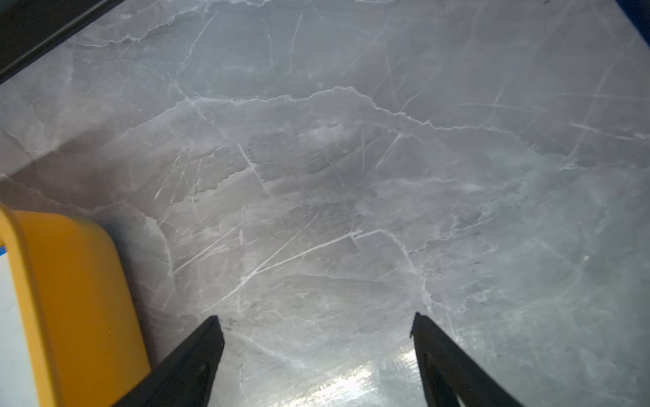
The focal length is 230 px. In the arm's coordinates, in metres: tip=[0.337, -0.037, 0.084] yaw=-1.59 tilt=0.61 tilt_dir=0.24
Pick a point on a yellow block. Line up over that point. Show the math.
Yellow block: at (80, 320)
Where the gripper would land: (337, 286)
Error right in the image ≈ -0.162 m
Error up in the image ≈ -0.017 m
Image right, in the arm's axes = (cos(yaw), sin(yaw)) = (cos(-1.59), sin(-1.59)) = (-0.019, -1.000)
Image up, in the arm's axes = (-sin(yaw), cos(yaw)) = (1.000, -0.019)
Move = error right × image right + error up × image up = -0.162 × (-0.019, -1.000) + (-0.017) × (1.000, -0.019) = (-0.014, 0.162) m
Target = tip + move = (0.337, -0.037) + (-0.014, 0.162) = (0.323, 0.125) m
Distance to move = √((-0.014)² + 0.162²) = 0.163 m
Already lined up (within 0.02 m)? 0.163 ≥ 0.02, so no
